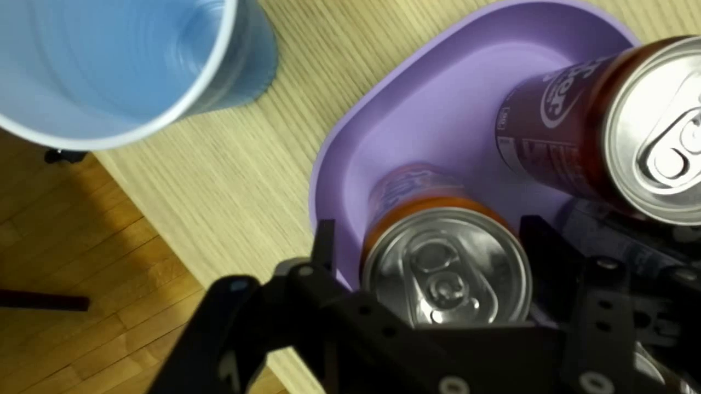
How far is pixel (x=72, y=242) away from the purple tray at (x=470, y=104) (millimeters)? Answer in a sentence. A straight line from pixel (x=72, y=242) to the purple tray at (x=470, y=104) would be 1158 millimeters long.
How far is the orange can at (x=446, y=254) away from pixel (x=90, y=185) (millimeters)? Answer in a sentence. A straight line from the orange can at (x=446, y=254) to pixel (x=90, y=185) would be 1116 millimeters long.
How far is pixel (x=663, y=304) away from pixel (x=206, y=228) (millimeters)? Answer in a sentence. A straight line from pixel (x=663, y=304) to pixel (x=206, y=228) would be 219 millimeters long.
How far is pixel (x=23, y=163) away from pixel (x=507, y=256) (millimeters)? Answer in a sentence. A straight line from pixel (x=23, y=163) to pixel (x=507, y=256) would be 1247 millimeters long.
